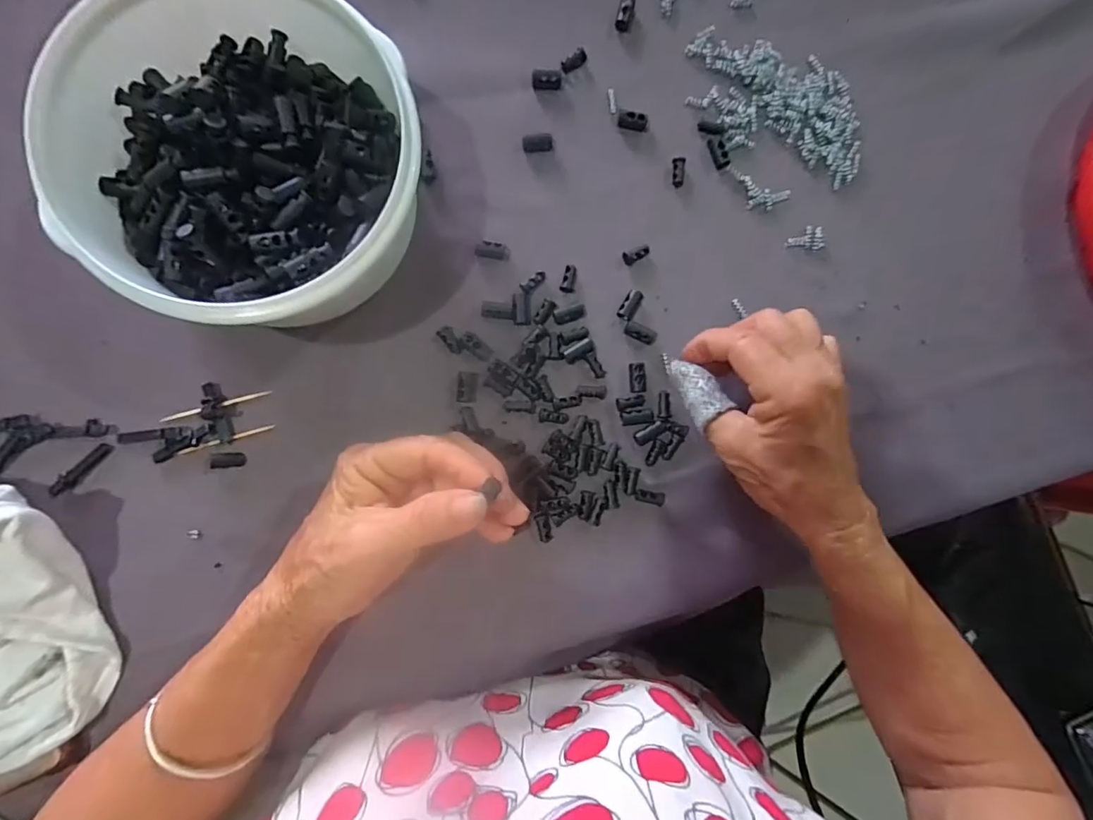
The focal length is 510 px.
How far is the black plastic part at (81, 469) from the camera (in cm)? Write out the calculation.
Opposite edges: (50, 495), (112, 445)
Real span ≈ 4.4 cm
Span in the image = sqrt((112 - 50)^2 + (495 - 445)^2) = 80 px
Depth = focal length * real span / span in the image = 510 * 4.4 / 80 = 28.1 cm
